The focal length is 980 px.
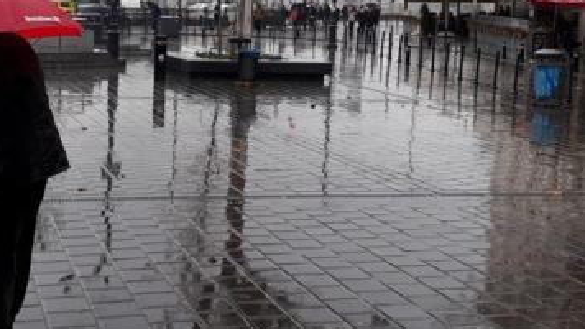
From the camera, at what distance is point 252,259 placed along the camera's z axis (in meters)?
6.93

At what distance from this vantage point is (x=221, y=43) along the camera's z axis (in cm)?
2259

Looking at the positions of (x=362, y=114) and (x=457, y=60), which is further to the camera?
(x=457, y=60)

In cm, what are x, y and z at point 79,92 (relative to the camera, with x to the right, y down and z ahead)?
(-381, -127, 1721)

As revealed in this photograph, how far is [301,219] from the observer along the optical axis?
8187mm

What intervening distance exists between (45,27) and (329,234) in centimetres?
370

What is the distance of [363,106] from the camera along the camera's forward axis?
668 inches

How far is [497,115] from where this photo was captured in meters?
16.3

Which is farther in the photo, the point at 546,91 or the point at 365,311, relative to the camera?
the point at 546,91

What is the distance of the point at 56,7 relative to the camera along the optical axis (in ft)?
16.3

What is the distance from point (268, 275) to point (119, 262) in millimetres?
1028

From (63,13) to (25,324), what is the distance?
175cm

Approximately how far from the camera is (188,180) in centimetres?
962

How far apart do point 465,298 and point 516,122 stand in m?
9.64

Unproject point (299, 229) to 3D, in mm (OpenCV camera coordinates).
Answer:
(53, 513, 7848)

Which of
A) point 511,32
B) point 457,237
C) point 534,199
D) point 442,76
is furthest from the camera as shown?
point 511,32

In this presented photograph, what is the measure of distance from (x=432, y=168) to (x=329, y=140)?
6.71ft

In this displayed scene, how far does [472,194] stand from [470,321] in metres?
3.87

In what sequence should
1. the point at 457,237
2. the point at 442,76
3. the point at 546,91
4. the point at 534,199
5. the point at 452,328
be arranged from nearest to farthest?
the point at 452,328, the point at 457,237, the point at 534,199, the point at 546,91, the point at 442,76

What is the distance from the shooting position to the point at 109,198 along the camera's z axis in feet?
28.3

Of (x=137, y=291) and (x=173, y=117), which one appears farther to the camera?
(x=173, y=117)

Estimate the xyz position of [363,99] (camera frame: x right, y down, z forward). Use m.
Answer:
(1.30, -1.20, 18.07)

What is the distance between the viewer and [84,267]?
6486mm
